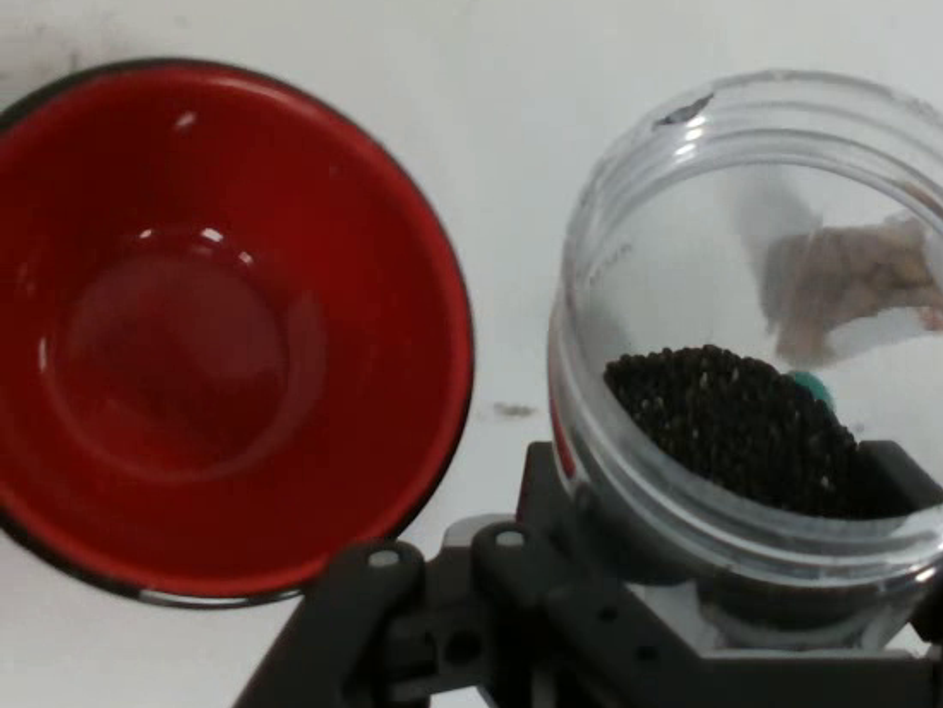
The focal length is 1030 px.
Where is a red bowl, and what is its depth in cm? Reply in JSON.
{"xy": [237, 324], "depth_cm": 35.0}
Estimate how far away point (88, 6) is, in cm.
34.8
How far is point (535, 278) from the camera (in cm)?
43.1
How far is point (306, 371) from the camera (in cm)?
35.9
